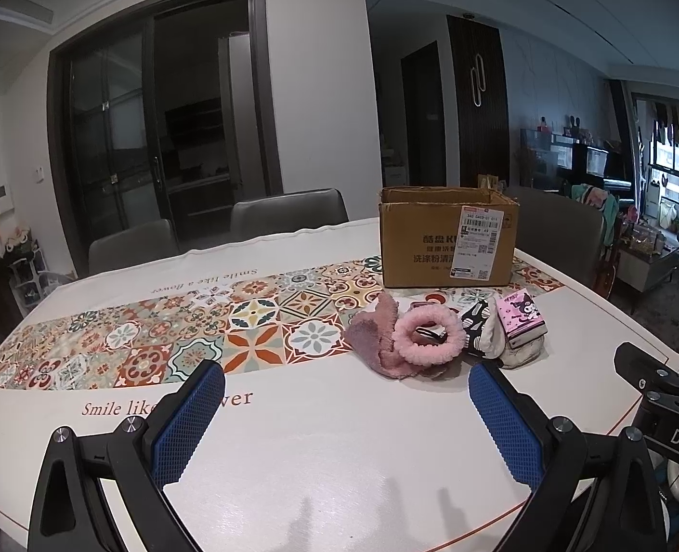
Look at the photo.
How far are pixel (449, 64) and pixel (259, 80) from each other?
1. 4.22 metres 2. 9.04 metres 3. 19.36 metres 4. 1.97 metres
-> 4
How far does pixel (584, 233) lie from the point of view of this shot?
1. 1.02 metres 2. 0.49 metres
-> 2
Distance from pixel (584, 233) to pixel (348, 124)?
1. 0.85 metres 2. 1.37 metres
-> 2
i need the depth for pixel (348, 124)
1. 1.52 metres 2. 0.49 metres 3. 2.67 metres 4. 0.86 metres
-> 1
